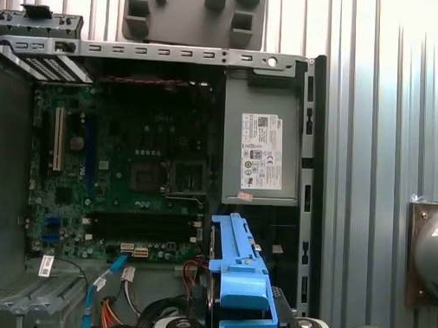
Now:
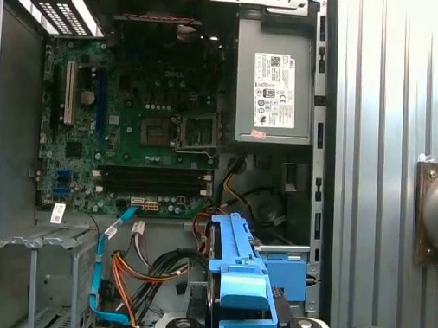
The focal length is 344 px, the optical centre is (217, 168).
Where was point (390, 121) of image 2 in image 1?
[383, 163]
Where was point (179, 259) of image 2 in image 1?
[168, 307]
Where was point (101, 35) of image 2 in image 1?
[90, 81]
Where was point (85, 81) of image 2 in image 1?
[74, 126]
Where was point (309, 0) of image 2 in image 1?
[297, 61]
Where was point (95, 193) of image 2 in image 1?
[85, 240]
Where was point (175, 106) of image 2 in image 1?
[164, 151]
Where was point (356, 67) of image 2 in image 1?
[348, 107]
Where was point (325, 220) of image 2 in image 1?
[312, 283]
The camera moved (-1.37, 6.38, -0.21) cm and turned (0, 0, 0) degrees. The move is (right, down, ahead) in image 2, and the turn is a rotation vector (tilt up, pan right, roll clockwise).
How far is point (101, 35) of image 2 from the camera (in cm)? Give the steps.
Match in image 1: (90, 81)
Lens distortion: small
With the camera's turn undone = (90, 81) rotated by (0, 0, 0) degrees = (90, 81)
Disparity in y = 81 - 35 = 46 px
Pixels from centre = 81 - 168 = -87 px
Depth = (focal length * move down - pixels from centre * move ahead) / disparity = (344 * 6.38 - (-87) * (-0.21)) / 46 = (2194.72 - 18.27) / 46 = 2176.45 / 46 = 47.3 cm
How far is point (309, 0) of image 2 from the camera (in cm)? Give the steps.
Match in image 1: (297, 61)
Lens distortion: small
With the camera's turn undone = (297, 61) rotated by (0, 0, 0) degrees = (297, 61)
Disparity in y = 61 - 0 = 61 px
Pixels from centre = 61 - 168 = -107 px
Depth = (focal length * move down - pixels from centre * move ahead) / disparity = (344 * 6.38 - (-107) * (-0.21)) / 61 = (2194.72 - 22.47) / 61 = 2172.25 / 61 = 35.6 cm
